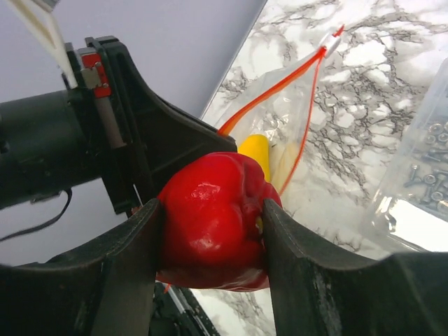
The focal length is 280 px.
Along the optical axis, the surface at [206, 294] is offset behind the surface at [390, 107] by 0.11 metres.
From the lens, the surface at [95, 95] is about 0.14 metres away.
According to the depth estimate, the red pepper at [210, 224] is 0.12 metres from the camera.
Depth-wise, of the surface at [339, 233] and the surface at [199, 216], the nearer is the surface at [199, 216].
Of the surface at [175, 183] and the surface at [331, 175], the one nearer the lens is the surface at [175, 183].
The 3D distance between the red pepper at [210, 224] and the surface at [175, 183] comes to 0.03 metres.
